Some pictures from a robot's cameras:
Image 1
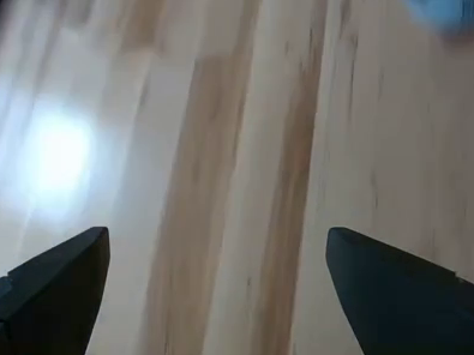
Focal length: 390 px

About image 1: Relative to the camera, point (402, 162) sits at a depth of 18.7 centimetres.
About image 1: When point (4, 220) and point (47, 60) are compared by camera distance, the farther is point (47, 60).
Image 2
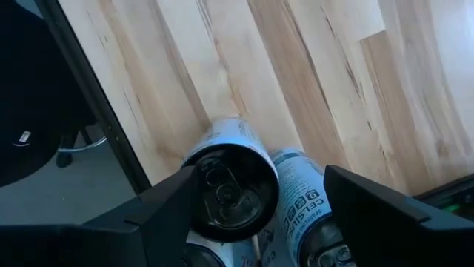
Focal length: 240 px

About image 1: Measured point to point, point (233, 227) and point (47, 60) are 27.8 centimetres apart.
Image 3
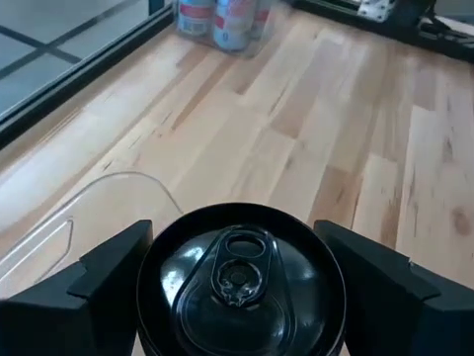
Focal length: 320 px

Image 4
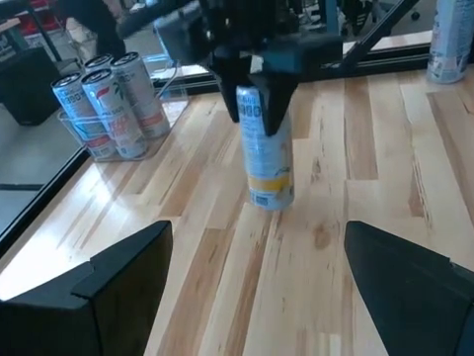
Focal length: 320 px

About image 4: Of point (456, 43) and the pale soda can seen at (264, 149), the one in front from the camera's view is the pale soda can seen at (264, 149).
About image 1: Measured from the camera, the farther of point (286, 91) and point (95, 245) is point (286, 91).
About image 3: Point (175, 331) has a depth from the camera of 7.8 centimetres.
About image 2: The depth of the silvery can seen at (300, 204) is 15.9 centimetres.
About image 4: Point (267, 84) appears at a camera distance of 27.8 centimetres.
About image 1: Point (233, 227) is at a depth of 21.5 centimetres.
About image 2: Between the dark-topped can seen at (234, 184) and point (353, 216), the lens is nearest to point (353, 216).
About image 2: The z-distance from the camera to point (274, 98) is 27.2 centimetres.
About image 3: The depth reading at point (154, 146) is 36.6 centimetres.
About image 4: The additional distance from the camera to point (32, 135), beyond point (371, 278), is 312.7 centimetres.
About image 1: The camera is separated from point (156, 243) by 23.4 centimetres.
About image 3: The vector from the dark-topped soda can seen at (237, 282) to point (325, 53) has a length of 55.9 centimetres.
